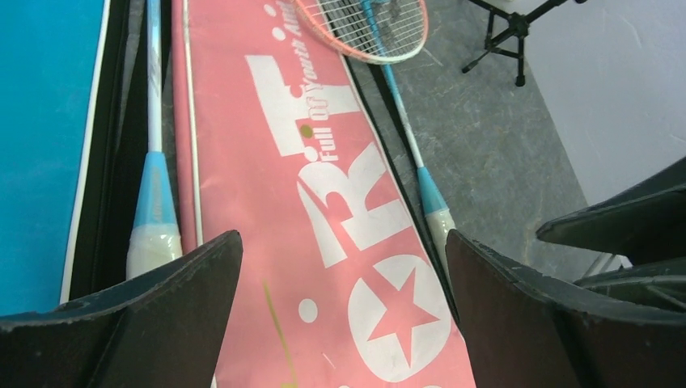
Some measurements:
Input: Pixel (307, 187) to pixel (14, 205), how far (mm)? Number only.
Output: 161
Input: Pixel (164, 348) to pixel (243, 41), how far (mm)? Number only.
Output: 241
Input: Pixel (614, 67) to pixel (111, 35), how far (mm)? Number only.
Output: 787
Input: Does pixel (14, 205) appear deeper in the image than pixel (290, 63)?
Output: Nope.
